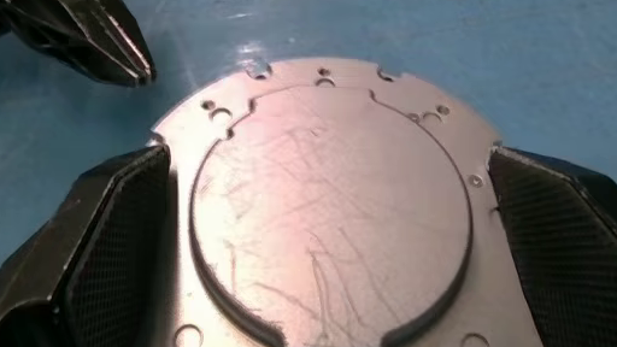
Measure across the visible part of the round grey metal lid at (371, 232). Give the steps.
Physical span ≈ 6.3 cm
Opposite edges: (170, 232), (504, 232)
Span in pixels = 504 - 170 = 334 px
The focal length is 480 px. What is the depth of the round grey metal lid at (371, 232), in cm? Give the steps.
Depth = focal length * physical span / span in pixels = 480 * 6.3 / 334 = 9.1 cm
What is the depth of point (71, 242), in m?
0.065
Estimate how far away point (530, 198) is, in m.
0.082
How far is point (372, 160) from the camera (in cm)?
9.5
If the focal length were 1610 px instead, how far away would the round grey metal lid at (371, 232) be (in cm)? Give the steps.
Depth = focal length * physical span / span in pixels = 1610 * 6.3 / 334 = 30.4 cm
